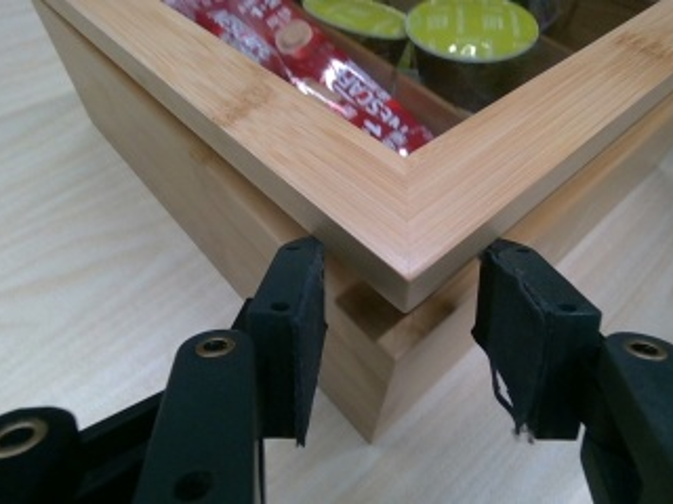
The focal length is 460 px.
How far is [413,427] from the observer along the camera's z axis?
0.163 m

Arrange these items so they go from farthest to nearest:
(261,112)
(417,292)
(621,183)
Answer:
(621,183)
(261,112)
(417,292)

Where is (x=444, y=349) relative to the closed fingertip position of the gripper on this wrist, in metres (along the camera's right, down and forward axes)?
(0.014, 0.022, 0.017)

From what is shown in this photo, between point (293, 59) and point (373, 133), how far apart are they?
0.154 ft

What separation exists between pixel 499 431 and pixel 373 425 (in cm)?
5.3

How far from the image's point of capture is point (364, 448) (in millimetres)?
159

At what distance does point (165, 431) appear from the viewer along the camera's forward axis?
5.4 centimetres

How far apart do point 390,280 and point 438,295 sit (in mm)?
18

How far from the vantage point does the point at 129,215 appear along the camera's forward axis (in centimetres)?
22.2

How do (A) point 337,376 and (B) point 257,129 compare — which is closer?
(B) point 257,129

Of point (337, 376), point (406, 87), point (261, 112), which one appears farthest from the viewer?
point (406, 87)

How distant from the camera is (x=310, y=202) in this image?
92mm

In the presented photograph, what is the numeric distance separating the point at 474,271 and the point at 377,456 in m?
0.090

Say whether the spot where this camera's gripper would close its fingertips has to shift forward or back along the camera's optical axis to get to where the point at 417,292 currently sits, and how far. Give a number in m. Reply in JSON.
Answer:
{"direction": "back", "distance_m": 0.026}

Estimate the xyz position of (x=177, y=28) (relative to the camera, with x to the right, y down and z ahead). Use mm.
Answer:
(-48, -68, 141)

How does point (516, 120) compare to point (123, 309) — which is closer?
point (516, 120)

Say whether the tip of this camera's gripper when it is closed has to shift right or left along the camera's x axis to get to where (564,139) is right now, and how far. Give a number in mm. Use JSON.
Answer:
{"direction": "right", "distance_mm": 33}

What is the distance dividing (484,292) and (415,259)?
0.064ft

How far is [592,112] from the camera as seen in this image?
103mm

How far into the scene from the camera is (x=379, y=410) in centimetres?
11.9

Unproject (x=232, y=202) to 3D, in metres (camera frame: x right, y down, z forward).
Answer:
(-0.028, -0.014, 0.127)

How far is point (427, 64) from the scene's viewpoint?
0.592 feet

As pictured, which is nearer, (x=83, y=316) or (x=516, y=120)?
(x=516, y=120)

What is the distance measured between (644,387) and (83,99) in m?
0.275

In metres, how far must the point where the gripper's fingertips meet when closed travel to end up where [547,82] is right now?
0.062

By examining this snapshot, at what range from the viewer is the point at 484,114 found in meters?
0.104

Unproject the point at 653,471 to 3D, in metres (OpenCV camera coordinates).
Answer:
(0.036, 0.025, 0.049)
